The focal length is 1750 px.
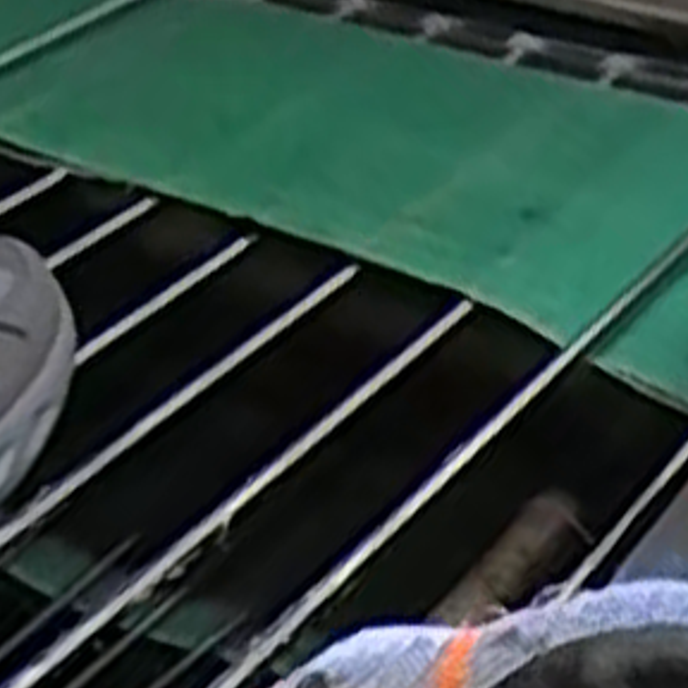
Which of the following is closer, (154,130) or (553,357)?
(553,357)

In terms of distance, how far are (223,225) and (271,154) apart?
0.098m

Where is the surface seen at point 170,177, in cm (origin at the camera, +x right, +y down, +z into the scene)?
(-10.4, -10.0, 104.3)

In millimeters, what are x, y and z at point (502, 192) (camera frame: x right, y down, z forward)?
(93, -90, 1039)

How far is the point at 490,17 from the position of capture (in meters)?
1.239

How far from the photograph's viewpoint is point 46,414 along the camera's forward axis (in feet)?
2.682

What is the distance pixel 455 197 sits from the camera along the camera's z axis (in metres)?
1.034

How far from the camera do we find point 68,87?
118.4 cm

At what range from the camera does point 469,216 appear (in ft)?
3.323

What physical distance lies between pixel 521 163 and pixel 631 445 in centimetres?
25.7

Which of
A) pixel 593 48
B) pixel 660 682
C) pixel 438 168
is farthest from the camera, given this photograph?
pixel 593 48

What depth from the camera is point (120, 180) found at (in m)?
1.047

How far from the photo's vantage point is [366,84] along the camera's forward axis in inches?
46.26

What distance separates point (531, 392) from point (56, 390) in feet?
0.774

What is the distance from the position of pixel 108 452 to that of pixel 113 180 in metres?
0.270

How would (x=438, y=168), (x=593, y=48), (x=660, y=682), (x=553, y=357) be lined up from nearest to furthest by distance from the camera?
(x=660, y=682) → (x=553, y=357) → (x=438, y=168) → (x=593, y=48)

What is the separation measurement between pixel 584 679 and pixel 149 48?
108.5cm

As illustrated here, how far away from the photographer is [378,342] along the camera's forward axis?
906 mm

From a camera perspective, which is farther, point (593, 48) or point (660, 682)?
point (593, 48)

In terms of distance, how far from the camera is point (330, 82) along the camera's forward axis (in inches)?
46.61

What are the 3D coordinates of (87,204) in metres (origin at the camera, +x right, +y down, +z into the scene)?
(-0.153, -0.083, 1.035)

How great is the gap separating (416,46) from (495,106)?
0.119 metres
